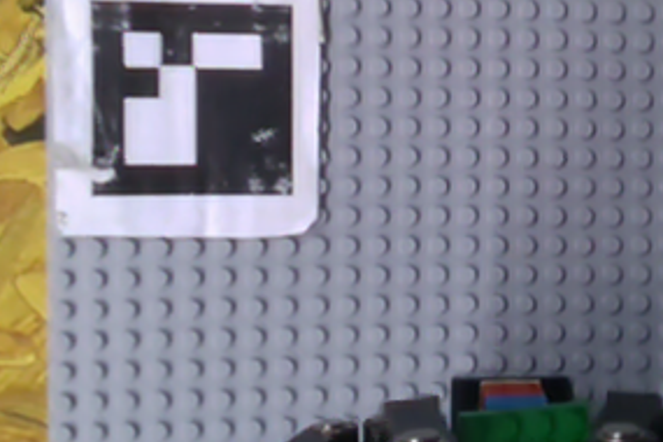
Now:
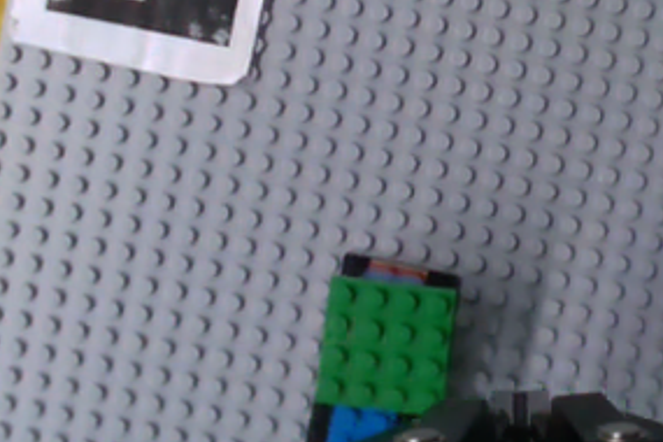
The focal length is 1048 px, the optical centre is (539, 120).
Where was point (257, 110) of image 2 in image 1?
[332, 252]
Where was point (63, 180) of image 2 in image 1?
[145, 367]
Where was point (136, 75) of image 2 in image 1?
[201, 243]
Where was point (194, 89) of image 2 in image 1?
[264, 245]
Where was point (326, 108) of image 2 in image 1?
[402, 235]
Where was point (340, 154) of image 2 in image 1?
[426, 279]
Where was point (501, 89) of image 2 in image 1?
[574, 180]
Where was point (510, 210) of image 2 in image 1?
[608, 297]
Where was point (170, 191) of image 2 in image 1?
[260, 355]
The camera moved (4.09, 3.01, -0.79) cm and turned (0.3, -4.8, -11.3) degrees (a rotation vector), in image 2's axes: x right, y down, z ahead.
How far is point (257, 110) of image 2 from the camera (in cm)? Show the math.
Same point in image 1: (332, 252)
Lens distortion: small
Without the rotation = (332, 252) rotated by (-0.3, 4.8, 11.3) degrees = (399, 222)
Disparity in x = 399 − 257 = 142 px
Pixels from centre = 399 − 539 = -140 px
Depth = (focal length × move right − pixels from centre × move ahead) ÷ disparity = (1048 × 4.09 − (-140) × (-0.79)) ÷ 142 = (4286.32 − 110.6) ÷ 142 = 4175.72 ÷ 142 = 29.4 cm
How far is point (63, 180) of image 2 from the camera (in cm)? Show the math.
Same point in image 1: (145, 367)
Lens distortion: small
Without the rotation = (145, 367) rotated by (-0.3, 4.8, 11.3) degrees = (202, 294)
Disparity in x = 202 − 63 = 139 px
Pixels from centre = 202 − 539 = -337 px
Depth = (focal length × move right − pixels from centre × move ahead) ÷ disparity = (1048 × 4.09 − (-337) × (-0.79)) ÷ 139 = (4286.32 − 266.23) ÷ 139 = 4020.09 ÷ 139 = 28.9 cm
